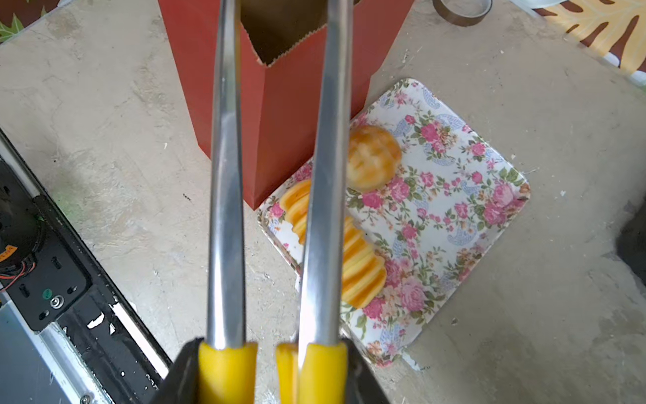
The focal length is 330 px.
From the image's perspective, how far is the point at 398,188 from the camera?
452 millimetres

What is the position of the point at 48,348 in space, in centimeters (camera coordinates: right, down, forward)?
(-29.2, 14.6, 32.5)

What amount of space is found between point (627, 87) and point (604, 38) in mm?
83

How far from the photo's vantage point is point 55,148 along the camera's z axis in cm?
37.7

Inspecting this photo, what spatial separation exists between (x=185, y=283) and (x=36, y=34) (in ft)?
1.35

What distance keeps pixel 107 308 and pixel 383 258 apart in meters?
0.32

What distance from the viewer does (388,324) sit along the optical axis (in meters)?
0.41

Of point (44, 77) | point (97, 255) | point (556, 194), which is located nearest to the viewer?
point (97, 255)

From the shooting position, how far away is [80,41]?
41.9cm

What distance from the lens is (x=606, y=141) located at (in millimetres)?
537

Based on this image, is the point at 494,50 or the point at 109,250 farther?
the point at 494,50

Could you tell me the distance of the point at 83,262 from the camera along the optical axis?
354 millimetres

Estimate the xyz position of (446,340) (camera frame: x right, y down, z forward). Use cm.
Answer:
(13.2, 14.1, 41.9)

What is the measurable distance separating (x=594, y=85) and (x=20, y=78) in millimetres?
834

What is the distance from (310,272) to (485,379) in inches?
16.37

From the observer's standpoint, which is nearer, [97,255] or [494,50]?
[97,255]

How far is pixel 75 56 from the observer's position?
0.41m

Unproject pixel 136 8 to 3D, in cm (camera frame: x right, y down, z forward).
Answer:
(-28.5, -27.7, 45.0)

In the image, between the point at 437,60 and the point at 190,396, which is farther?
the point at 437,60

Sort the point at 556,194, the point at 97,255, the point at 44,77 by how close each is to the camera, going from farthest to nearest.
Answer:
the point at 556,194, the point at 44,77, the point at 97,255

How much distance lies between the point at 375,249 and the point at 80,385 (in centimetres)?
35.1

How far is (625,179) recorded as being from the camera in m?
0.52

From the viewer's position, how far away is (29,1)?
0.43 metres
